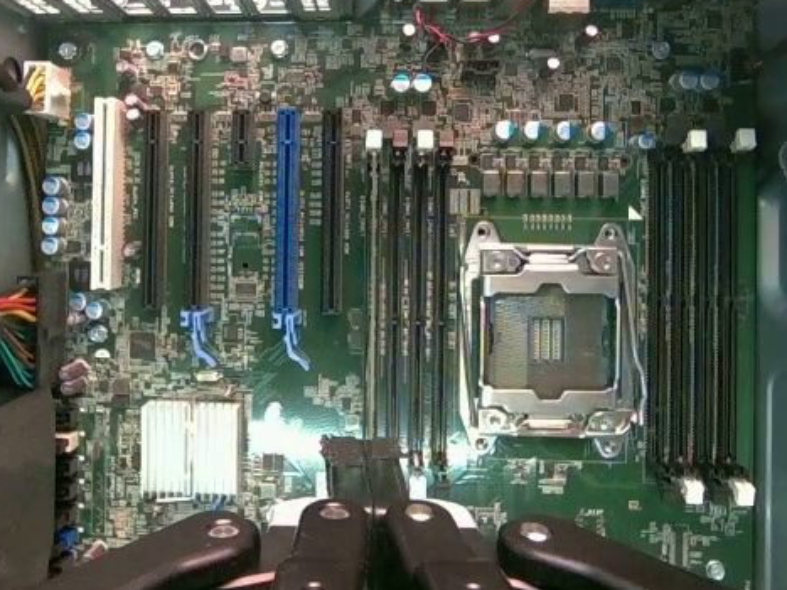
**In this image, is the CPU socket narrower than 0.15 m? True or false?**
true

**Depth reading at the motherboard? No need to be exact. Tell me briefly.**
Roughly 0.30 m.

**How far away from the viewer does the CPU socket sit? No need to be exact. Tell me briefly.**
It's roughly 0.30 m from the lens.

